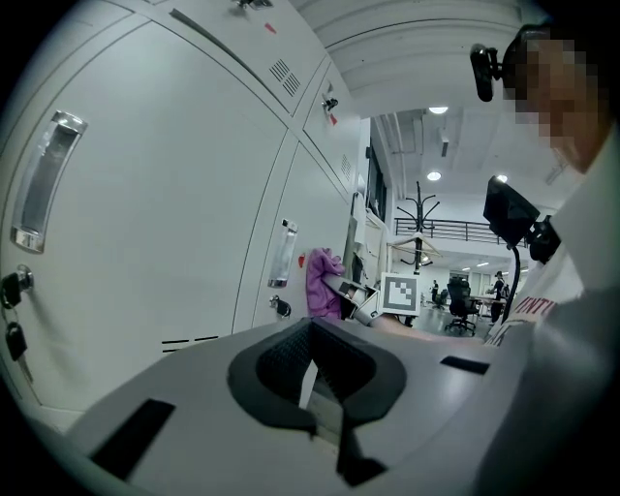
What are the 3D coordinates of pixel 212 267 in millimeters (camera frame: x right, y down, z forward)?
(-107, 20, 140)

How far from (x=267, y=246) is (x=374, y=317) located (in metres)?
0.20

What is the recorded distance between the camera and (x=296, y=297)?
273 mm

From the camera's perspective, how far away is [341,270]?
0.29 m

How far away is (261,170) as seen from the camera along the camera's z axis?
0.18m

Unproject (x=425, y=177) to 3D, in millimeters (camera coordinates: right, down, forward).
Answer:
(4549, -2845, 4595)

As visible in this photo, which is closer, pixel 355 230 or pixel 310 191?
pixel 310 191

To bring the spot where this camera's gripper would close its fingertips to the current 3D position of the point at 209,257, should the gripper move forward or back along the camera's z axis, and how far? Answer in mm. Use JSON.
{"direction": "forward", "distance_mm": 27}

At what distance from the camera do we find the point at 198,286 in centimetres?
12.8

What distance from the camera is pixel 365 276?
1101 mm

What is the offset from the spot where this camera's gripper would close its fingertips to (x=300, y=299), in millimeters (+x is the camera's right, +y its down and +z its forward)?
(-29, 49, 174)

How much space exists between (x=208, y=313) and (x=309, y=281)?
19.1 cm

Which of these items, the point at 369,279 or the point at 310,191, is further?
the point at 369,279

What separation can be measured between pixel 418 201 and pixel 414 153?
15.523ft

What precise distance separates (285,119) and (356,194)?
109.1 cm

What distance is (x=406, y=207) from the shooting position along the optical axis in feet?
19.31

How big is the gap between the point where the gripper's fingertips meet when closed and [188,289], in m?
0.13

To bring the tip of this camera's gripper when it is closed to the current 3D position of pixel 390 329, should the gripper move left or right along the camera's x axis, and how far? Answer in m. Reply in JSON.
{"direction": "right", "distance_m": 0.123}

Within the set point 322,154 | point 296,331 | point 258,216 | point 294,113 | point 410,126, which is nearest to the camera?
point 296,331

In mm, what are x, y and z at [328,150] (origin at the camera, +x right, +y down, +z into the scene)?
(43, -240, 315)

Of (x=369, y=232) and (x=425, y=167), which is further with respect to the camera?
(x=425, y=167)

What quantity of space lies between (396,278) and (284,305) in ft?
0.60

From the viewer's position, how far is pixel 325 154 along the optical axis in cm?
30.2

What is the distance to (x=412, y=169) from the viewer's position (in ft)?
14.83

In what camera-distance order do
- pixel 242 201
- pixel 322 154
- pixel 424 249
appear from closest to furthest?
pixel 242 201 < pixel 322 154 < pixel 424 249

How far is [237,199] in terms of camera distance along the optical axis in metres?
0.16

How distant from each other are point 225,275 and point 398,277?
0.25 m
